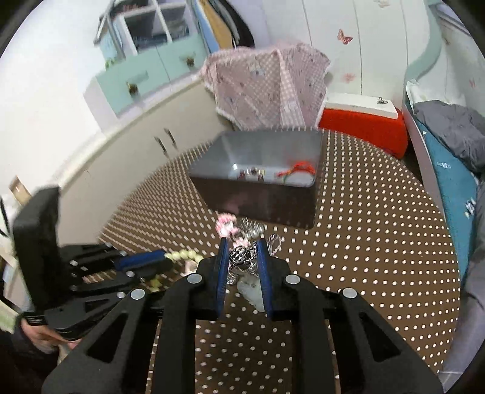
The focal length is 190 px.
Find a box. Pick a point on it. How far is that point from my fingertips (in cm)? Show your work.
Where the fingertips would meet: pixel (243, 249), depth: about 12.9 cm
Box: pixel (260, 181), depth: about 17.1 cm
Forward = object depth - fingertip depth = 17.1 - 12.9 = 4.2 cm
Right of the fingertips: about 1.6 cm
Down from the fingertips: about -5.1 cm
Total distance = sqrt(forward^2 + right^2 + down^2) = sqrt(4.2^2 + 1.6^2 + (-5.1)^2) = 6.8 cm
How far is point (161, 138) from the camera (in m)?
0.819
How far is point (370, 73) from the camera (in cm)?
95.1
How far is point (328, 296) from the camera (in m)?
0.067
